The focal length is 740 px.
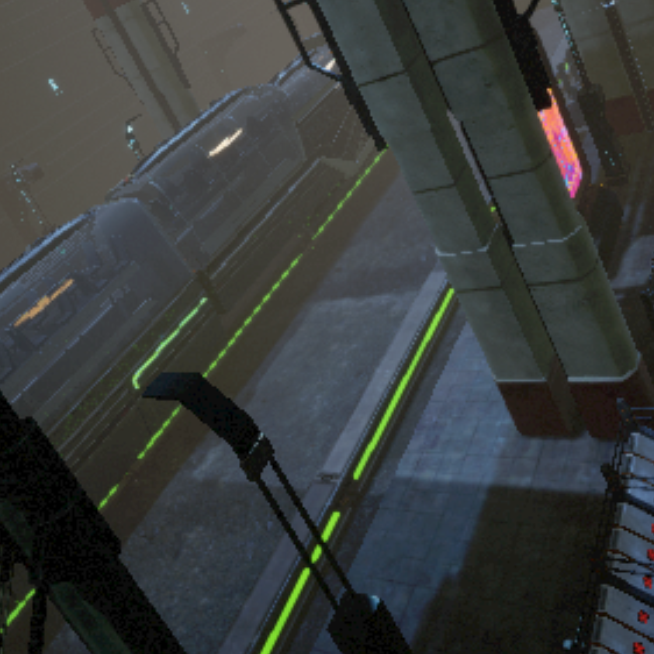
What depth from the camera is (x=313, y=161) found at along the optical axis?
24.0 m

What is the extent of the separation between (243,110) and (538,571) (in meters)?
38.9

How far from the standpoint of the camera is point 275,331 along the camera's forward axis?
73.3 feet

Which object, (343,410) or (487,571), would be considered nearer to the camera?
(487,571)

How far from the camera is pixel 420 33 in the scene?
9223 millimetres

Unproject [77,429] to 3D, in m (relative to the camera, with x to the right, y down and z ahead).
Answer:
(-5.52, 2.12, 16.61)

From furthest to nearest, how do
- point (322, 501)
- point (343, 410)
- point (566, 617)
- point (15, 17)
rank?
point (15, 17), point (343, 410), point (322, 501), point (566, 617)

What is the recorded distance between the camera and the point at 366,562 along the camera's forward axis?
12.7 meters

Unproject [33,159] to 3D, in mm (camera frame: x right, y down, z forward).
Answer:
(-14699, -8369, 35050)

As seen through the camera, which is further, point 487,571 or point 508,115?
point 487,571

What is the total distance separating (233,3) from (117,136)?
1517 cm

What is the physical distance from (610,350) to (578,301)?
905 millimetres

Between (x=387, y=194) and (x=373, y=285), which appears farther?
(x=387, y=194)

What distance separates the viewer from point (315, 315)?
22.1 m

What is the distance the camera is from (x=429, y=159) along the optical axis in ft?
34.5

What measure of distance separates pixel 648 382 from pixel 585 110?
810cm

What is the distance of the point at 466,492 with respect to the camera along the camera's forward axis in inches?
509

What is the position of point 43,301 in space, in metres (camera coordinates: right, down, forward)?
(-6.32, -0.62, 16.14)

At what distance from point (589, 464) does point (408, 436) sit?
433 centimetres

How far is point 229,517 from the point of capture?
16.7m

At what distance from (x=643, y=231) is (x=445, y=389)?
5.64 meters

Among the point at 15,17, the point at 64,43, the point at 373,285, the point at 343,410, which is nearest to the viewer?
the point at 343,410

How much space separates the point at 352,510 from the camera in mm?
15091
